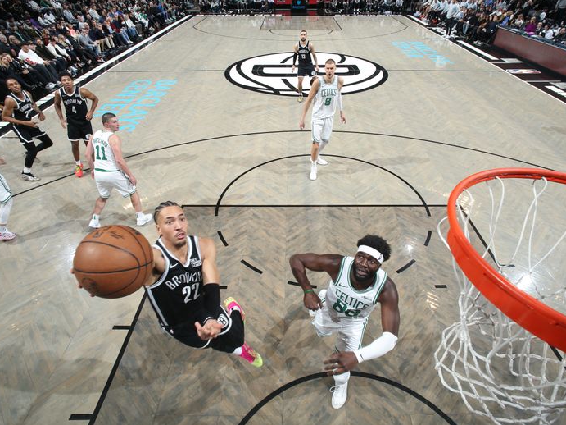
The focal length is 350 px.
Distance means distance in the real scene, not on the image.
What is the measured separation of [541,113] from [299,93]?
6045 mm

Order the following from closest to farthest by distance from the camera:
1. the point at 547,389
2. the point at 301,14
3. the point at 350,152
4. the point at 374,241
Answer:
the point at 374,241
the point at 547,389
the point at 350,152
the point at 301,14

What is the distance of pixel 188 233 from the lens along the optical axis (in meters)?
4.70

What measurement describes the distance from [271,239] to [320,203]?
3.64 feet

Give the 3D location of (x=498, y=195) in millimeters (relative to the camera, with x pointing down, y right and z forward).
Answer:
(-272, 3499, 5523)

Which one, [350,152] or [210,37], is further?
[210,37]

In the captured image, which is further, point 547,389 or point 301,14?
point 301,14

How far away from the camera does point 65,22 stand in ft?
44.2

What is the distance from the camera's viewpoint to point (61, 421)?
9.54ft

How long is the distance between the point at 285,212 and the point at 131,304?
236 cm

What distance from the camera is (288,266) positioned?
4218mm

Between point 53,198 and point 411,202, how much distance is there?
563 centimetres

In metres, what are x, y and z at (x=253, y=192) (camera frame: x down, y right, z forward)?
(-0.32, -0.47, 5.60)

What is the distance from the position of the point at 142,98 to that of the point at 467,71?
33.0 feet

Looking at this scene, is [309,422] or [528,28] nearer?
[309,422]

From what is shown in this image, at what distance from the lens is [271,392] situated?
3026mm

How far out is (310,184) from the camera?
5770mm

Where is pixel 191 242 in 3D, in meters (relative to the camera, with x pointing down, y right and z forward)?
(0.22, -0.67, 2.55)

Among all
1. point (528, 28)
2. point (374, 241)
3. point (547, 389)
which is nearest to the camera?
point (374, 241)

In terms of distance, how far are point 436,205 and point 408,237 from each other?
3.24ft

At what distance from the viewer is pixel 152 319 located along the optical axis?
3678mm

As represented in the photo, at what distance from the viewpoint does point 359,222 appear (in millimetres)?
4900

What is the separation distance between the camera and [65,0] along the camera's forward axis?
54.6 feet
